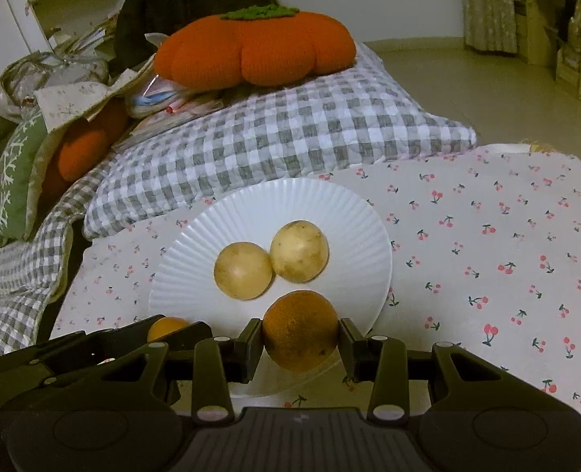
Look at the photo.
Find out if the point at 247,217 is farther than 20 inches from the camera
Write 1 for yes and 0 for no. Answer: 0
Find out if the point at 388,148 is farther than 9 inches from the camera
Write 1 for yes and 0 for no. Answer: 1
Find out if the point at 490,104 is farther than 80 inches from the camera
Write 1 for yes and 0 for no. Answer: 0
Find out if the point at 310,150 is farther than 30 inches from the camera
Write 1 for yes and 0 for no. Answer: 0
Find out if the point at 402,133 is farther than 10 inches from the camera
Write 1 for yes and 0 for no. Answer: 1
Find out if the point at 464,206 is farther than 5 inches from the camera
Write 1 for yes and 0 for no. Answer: 1
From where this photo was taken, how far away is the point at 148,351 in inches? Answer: 3.2 inches.
